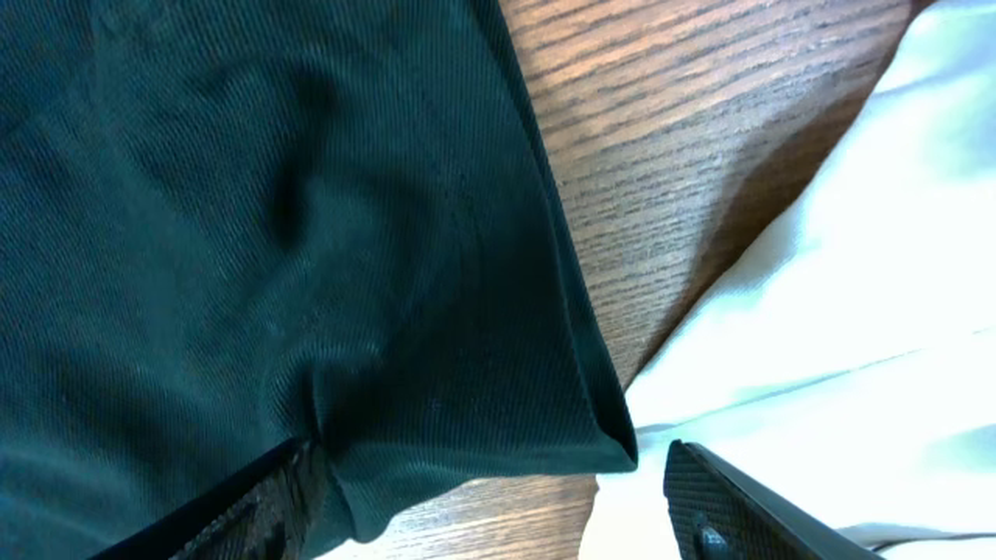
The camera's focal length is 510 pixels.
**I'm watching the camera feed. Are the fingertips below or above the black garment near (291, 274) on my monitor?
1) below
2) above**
1) below

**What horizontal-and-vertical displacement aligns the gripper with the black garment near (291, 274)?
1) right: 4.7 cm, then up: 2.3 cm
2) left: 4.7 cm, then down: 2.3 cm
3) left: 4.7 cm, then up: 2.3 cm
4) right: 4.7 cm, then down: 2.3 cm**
3) left: 4.7 cm, then up: 2.3 cm

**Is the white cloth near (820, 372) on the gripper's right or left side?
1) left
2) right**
2) right

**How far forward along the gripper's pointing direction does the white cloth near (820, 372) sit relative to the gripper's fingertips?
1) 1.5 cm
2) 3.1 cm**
2) 3.1 cm

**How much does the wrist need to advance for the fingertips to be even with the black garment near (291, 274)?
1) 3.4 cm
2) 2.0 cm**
1) 3.4 cm

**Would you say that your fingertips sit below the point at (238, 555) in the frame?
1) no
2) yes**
1) no

